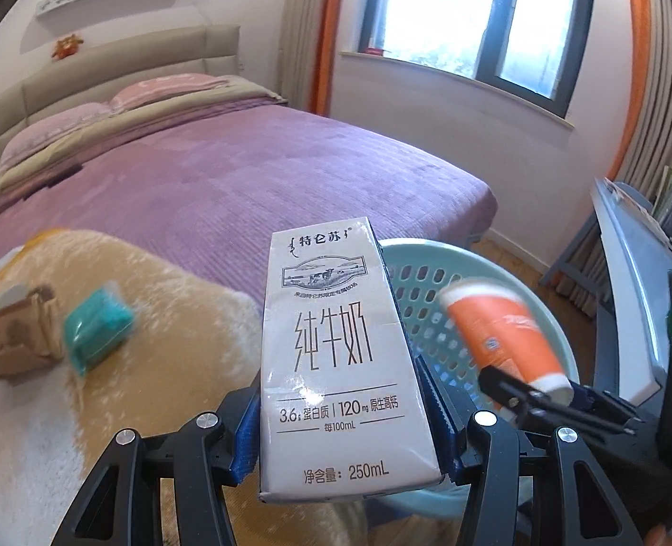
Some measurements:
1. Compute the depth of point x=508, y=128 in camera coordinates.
It's 1.272 m away.
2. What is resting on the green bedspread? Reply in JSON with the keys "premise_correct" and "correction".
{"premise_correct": false, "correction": "The bedspread is purple, not green; pink pillows rest near its headboard end."}
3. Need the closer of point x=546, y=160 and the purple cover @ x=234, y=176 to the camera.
It looks like the purple cover @ x=234, y=176 is nearer.
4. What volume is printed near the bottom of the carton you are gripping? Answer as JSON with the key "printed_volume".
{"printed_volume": "250mL"}
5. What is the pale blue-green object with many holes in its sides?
It is a plastic basket.
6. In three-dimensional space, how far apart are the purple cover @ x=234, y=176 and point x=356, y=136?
Approximately 0.617 m.
